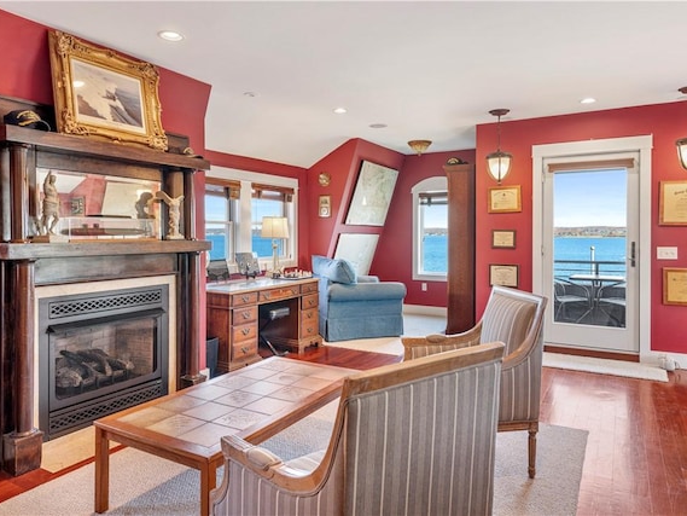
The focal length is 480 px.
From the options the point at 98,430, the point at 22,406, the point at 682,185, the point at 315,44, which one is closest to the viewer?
the point at 98,430

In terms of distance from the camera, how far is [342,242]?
7016mm

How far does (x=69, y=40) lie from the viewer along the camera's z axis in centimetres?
294

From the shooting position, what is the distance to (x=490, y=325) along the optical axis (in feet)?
9.68

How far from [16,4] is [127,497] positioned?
103 inches

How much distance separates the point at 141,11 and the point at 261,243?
3.85m

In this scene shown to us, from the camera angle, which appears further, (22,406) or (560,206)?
(560,206)

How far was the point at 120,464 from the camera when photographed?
2.65 metres

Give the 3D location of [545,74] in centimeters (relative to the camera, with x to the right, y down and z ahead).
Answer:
(156, -142, 374)

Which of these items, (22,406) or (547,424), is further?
(547,424)

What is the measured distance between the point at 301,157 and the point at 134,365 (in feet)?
12.4

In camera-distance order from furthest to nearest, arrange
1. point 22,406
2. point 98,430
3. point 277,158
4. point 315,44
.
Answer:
1. point 277,158
2. point 315,44
3. point 22,406
4. point 98,430

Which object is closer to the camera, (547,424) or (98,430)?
(98,430)

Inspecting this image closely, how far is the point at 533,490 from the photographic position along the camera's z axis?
240 centimetres

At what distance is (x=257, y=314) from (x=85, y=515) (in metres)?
2.66

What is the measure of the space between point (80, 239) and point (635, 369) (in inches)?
187

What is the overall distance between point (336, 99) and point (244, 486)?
3.67 meters

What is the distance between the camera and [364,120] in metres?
5.31

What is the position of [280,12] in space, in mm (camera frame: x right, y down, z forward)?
(-346, -1355, 2682)

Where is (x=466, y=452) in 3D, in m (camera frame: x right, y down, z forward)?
(0.38, 0.60, 1.49)

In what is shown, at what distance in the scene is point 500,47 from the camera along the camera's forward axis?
10.4 ft

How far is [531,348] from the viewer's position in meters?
2.51

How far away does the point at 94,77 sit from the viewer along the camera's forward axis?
121 inches
